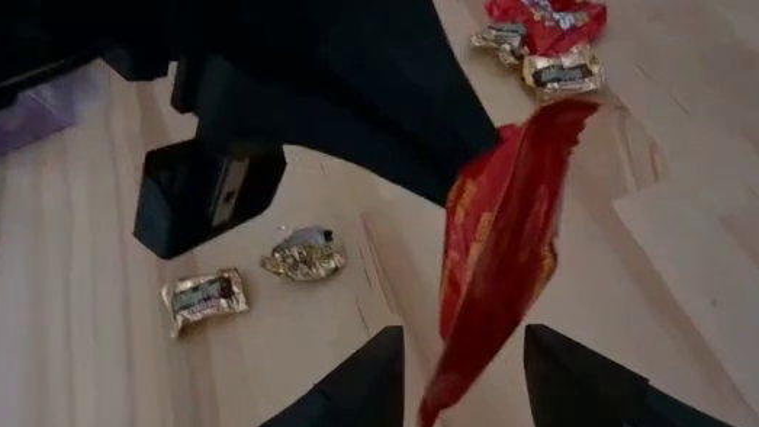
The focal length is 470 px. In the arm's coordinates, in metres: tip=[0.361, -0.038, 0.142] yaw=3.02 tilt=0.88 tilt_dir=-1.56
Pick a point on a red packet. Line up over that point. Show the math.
Red packet: pixel (504, 201)
Where the gripper would land: (458, 347)
Error right in the picture ≈ 0.012 m
Error up in the picture ≈ 0.017 m
Picture right, in the arm's axes = (cos(yaw), sin(yaw)) = (cos(3.02), sin(3.02)) = (-0.993, 0.121)
Picture up, in the arm's axes = (-sin(yaw), cos(yaw)) = (-0.121, -0.993)
Move = error right * picture right + error up * picture up = 0.012 * (-0.993, 0.121) + 0.017 * (-0.121, -0.993) = (-0.014, -0.015) m
Target = tip + move = (0.361, -0.038) + (-0.014, -0.015) = (0.347, -0.053) m
Distance to move = sqrt((-0.014)^2 + (-0.015)^2) = 0.021 m
Lined up before the move (within 0.02 m)? 0.021 >= 0.02, so no
